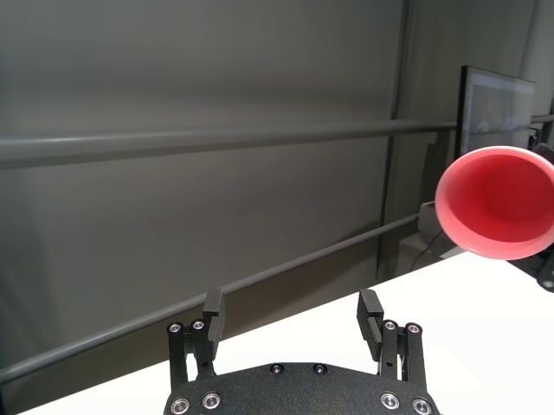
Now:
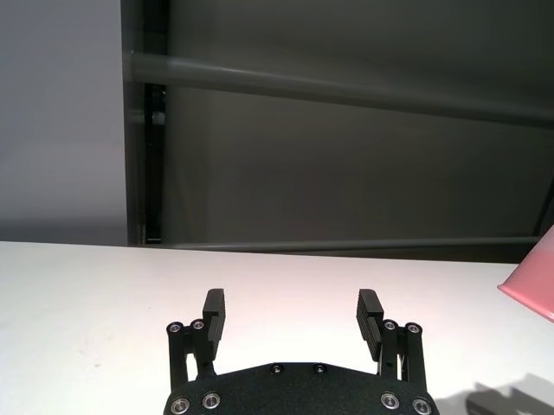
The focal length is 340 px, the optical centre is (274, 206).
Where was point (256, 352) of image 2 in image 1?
out of view
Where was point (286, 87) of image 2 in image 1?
[119, 148]
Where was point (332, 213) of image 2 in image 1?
[206, 254]
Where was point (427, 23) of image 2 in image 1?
[256, 50]
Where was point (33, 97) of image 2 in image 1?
out of view
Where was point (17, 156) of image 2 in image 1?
out of view
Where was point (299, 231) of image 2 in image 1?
[175, 282]
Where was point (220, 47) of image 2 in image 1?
[19, 99]
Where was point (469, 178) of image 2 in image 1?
[323, 185]
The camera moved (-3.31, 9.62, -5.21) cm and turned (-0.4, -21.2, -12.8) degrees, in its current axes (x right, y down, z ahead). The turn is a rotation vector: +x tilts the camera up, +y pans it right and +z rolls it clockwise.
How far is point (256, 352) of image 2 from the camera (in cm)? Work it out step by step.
Match in image 1: out of view, so can't triangulate
Depth: about 29.8 cm
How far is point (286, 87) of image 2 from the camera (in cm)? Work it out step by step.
Match in image 1: (119, 148)
Lens distortion: small
Corrected for the turn = (119, 148) rotated by (0.4, 21.2, 12.8) degrees = (268, 134)
Disparity in y = 134 - 87 = 47 px
Pixels from centre = 134 - 206 = -72 px
Depth = (focal length * move down - pixels from centre * move ahead) / disparity = (340 * 9.62 - (-72) * (-5.21)) / 47 = (3270.8 - 375.12) / 47 = 2895.68 / 47 = 61.6 cm
